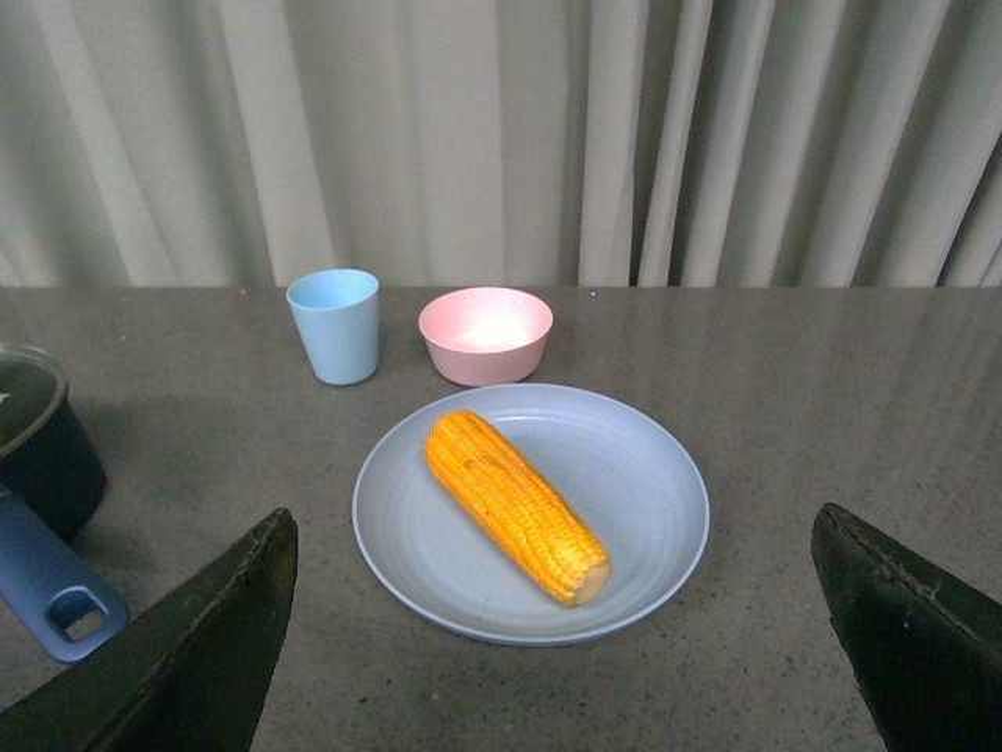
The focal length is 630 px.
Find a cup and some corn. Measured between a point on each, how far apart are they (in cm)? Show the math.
Cup: at (334, 325), depth ≈ 50.4 cm
Corn: at (514, 505), depth ≈ 36.6 cm
Gap across the image ≈ 18.6 cm
Depth gap = 50.4 - 36.6 = 13.8 cm
Distance = √(gap across the image² + depth gap²) = √(18.6² + 13.8²) = 23.2 cm
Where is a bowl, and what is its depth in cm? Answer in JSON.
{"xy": [484, 334], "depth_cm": 60.2}
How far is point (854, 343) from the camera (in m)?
0.610
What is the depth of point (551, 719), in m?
0.307
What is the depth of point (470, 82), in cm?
58.3
